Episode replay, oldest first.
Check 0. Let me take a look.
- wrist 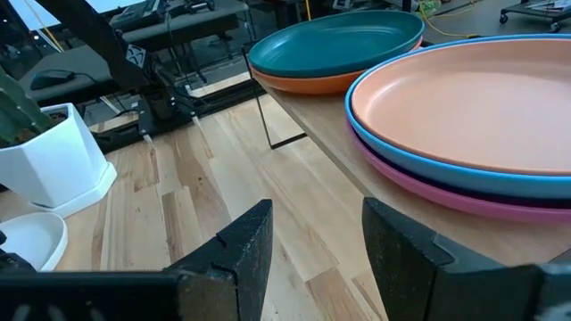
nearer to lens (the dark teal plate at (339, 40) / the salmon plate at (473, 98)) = salmon plate
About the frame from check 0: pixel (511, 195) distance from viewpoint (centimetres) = 13
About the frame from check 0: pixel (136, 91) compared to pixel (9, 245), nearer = pixel (9, 245)
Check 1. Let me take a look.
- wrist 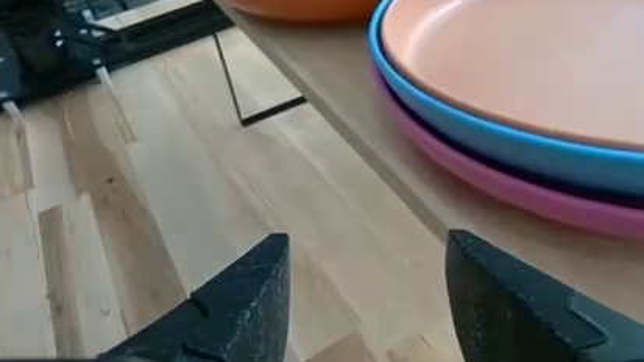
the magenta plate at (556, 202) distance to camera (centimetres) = 14
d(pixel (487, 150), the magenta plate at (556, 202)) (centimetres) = 2
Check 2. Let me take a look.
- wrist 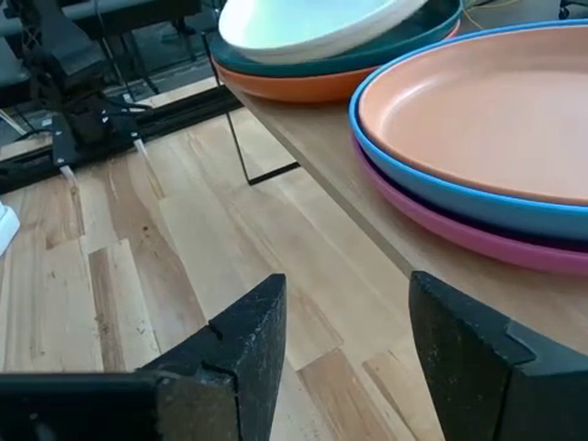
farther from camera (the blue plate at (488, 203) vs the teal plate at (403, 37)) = teal plate
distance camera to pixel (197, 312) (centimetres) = 36
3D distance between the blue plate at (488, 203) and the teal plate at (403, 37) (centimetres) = 18
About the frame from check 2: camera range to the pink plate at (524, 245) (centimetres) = 13
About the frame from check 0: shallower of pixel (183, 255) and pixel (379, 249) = pixel (379, 249)
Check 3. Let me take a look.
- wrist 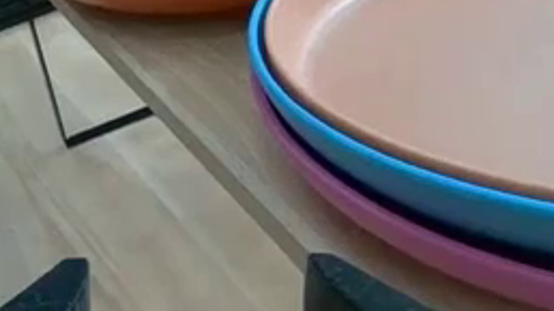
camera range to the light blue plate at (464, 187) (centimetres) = 14
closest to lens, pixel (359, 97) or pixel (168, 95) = pixel (359, 97)
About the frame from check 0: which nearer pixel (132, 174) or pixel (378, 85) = pixel (378, 85)
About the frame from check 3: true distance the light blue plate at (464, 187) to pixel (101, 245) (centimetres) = 30
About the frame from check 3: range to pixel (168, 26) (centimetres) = 29
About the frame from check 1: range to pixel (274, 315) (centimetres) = 8
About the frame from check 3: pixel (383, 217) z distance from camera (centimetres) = 16
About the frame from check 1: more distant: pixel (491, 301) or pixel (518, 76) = pixel (518, 76)
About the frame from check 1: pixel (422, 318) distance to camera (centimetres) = 31
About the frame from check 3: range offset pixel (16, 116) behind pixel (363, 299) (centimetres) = 42
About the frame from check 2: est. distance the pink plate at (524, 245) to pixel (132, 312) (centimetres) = 34
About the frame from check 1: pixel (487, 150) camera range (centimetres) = 14
